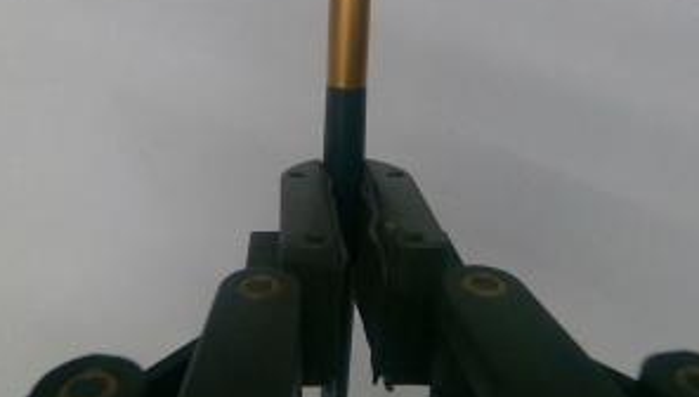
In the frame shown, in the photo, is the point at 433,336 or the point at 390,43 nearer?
the point at 433,336

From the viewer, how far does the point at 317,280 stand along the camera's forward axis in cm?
7.4

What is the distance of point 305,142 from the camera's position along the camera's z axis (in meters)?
0.18

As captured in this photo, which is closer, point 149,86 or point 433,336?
point 433,336

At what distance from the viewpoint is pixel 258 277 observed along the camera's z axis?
0.07m

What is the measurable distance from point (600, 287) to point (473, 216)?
0.157 feet

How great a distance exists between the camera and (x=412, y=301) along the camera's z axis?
77 millimetres

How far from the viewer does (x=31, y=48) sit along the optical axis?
18.2 centimetres

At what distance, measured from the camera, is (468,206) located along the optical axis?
183 millimetres

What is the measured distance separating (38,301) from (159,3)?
0.390 feet

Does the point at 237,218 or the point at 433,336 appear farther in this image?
the point at 237,218

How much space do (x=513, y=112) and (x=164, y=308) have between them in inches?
5.58

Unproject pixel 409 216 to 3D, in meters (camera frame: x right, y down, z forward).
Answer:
(0.009, 0.003, 0.083)

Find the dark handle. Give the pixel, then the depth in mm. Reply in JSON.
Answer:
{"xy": [343, 142], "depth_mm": 93}

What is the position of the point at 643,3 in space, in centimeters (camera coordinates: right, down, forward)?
(10.3, -6.9, 18.8)

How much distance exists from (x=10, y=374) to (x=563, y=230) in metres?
0.20

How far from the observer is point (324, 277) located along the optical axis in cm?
7.4

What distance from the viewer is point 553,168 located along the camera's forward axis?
0.606 feet
